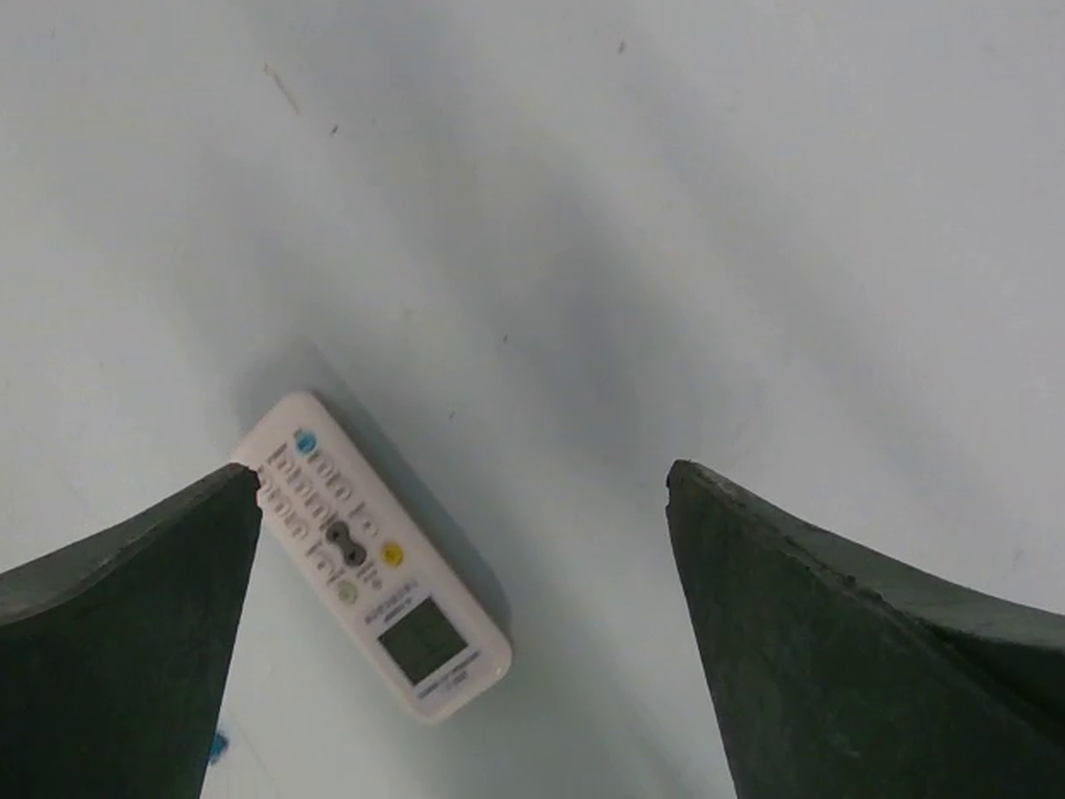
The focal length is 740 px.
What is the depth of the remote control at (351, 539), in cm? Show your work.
Real span ≈ 13.2 cm
Endpoints: (260, 422), (473, 695)
Span in pixels = √((473 - 260)² + (695 - 422)²) = 346 px
Distance from the camera = focal length · real span / span in pixels = 740 · 13.2 / 346 = 28.2 cm
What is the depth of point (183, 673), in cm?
10.8
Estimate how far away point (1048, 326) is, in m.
0.220
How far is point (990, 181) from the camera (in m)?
0.222
